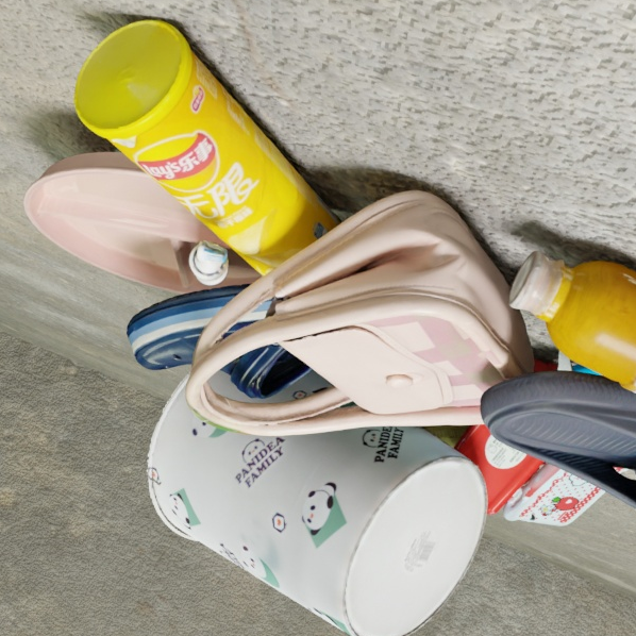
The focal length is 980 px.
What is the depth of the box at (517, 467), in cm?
91.0
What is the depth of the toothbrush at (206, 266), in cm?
67.7
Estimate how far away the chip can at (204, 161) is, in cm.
61.0
